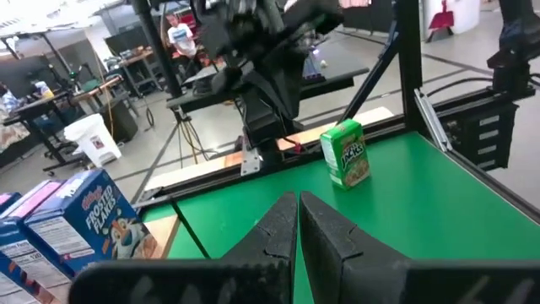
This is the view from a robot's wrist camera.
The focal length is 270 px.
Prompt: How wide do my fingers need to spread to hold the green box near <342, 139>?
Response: 85 mm wide.

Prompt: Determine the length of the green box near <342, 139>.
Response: About 128 mm, I think.

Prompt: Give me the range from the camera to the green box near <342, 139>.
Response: I'd estimate 521 mm.

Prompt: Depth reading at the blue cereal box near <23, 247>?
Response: 260 mm or so.

